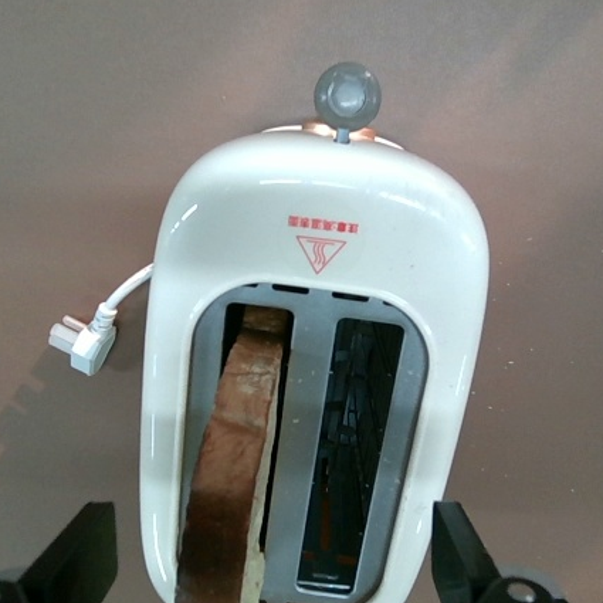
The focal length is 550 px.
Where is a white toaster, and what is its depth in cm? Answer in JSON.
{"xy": [321, 243], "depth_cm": 19.1}
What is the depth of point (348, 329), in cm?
21.3
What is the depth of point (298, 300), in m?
0.203
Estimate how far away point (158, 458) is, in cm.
21.9
